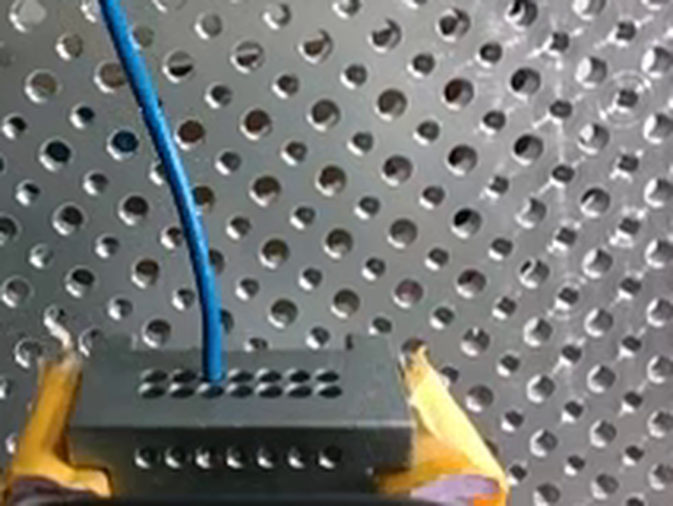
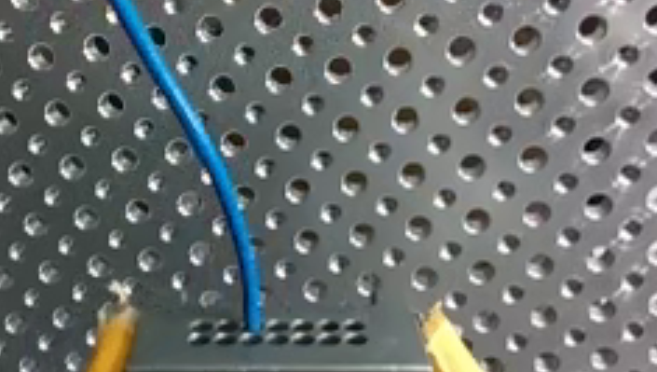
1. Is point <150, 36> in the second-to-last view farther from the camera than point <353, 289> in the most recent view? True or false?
False.
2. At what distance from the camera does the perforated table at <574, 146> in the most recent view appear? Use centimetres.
29.0 cm.
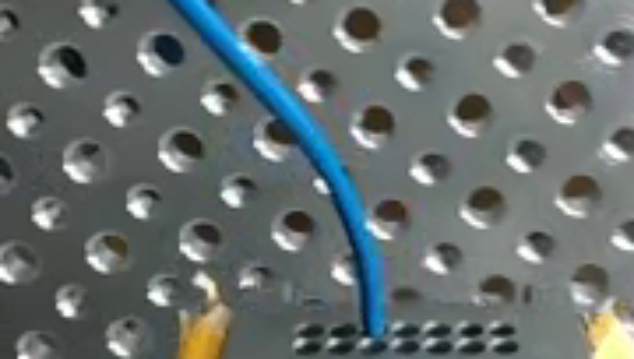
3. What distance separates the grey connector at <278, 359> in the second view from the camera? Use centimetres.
11.7 cm.
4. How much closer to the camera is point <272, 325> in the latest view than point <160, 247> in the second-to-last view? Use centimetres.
18.2 cm.
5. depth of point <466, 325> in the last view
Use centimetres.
12.7 cm.
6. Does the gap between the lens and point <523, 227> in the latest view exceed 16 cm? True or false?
True.
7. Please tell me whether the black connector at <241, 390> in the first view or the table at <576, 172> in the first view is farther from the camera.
The table.
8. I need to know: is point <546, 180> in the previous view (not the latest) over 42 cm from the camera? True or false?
False.
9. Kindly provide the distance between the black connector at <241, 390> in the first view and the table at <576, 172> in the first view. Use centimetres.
20.1 cm.
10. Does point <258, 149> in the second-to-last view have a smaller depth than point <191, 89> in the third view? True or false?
False.
